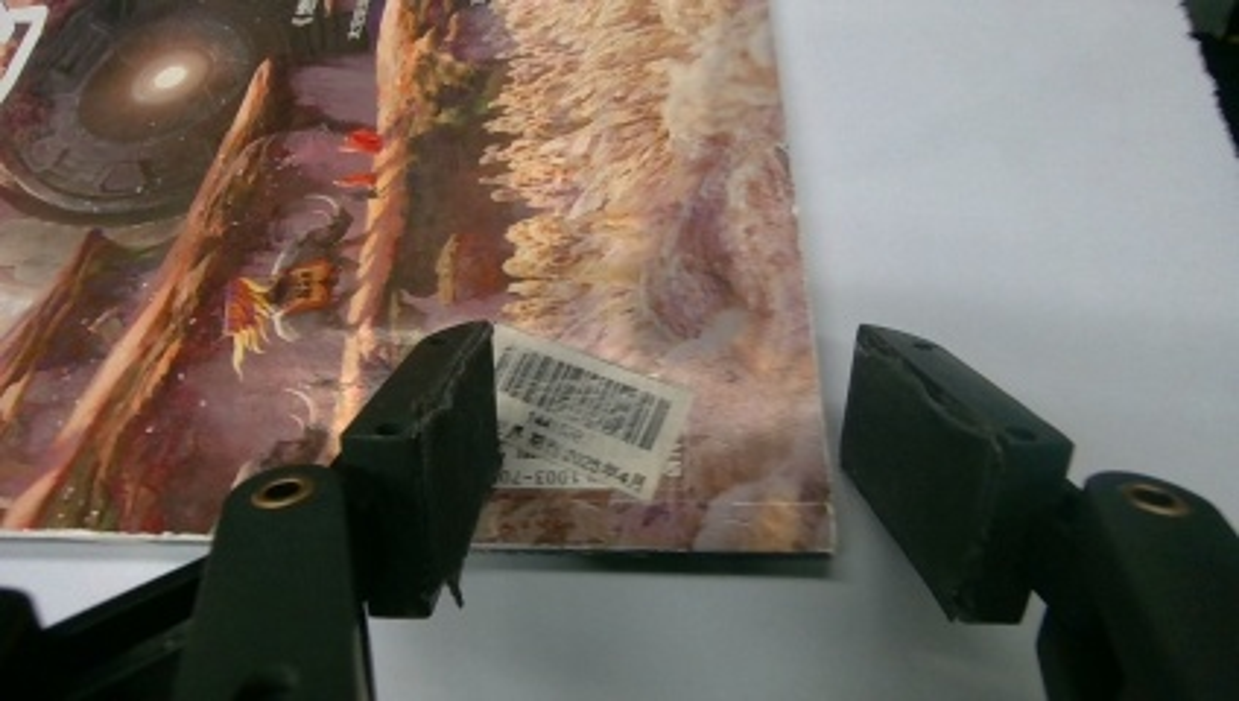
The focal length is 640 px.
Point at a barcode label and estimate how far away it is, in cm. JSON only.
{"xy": [591, 410], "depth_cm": 11.1}
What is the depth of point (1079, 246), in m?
0.120
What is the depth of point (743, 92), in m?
0.140
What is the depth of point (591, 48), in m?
0.154
